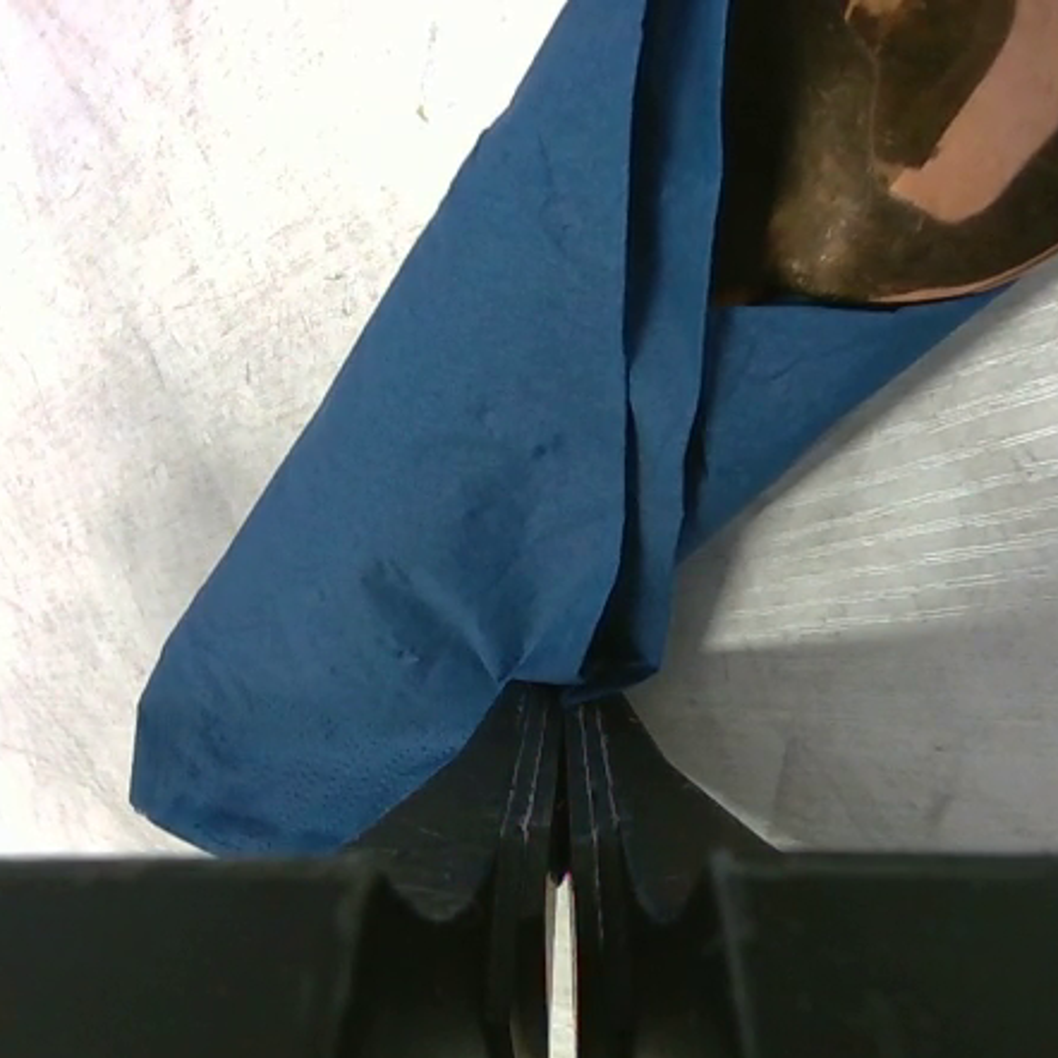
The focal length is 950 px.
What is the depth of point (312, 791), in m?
0.18
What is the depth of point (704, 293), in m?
0.10
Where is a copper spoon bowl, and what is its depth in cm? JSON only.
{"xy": [925, 144], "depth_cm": 8.7}
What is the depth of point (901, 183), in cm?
9.0
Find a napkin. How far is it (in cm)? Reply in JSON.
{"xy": [542, 420], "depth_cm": 12.3}
